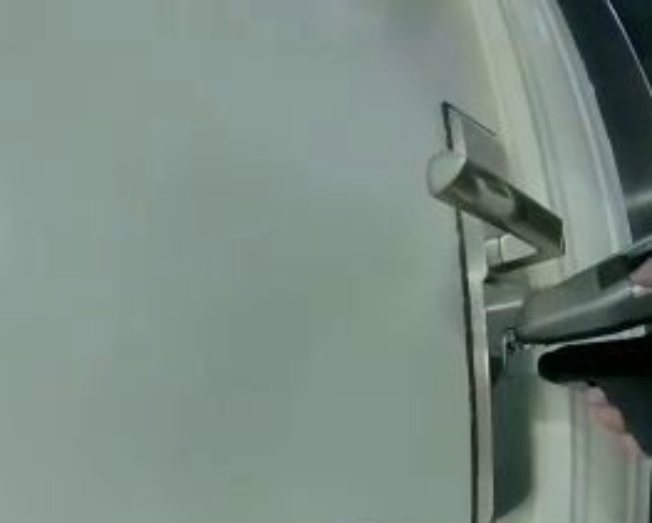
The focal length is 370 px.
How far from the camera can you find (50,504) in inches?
3.94

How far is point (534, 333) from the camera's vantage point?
0.204 metres

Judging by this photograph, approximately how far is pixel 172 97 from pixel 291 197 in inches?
3.03

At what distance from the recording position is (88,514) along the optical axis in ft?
0.346

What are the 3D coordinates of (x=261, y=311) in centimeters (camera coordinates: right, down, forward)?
(-3.0, 2.2, 17.0)

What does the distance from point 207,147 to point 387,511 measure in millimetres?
211

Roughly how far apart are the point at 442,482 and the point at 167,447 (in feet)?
0.534

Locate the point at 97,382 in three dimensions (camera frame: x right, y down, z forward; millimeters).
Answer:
(-88, 42, 126)

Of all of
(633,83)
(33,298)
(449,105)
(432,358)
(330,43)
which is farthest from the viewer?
(633,83)

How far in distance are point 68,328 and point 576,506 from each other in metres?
0.356

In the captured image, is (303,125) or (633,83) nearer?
(303,125)

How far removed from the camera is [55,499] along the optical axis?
0.334 ft

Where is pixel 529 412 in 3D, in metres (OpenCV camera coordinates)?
(0.155, 0.110, 0.243)

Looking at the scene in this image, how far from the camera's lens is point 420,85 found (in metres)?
0.293

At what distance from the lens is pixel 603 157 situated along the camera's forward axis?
364 mm

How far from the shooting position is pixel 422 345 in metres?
0.216

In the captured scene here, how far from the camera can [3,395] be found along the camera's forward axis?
0.346ft

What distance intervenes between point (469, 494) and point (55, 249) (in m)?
0.265

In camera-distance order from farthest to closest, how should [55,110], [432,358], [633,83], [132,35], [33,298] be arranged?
1. [633,83]
2. [432,358]
3. [132,35]
4. [55,110]
5. [33,298]

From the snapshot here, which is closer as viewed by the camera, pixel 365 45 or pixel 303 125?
pixel 303 125

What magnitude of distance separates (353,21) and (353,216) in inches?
6.60

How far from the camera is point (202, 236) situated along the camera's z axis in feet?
0.547

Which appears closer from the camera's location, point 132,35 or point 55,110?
point 55,110
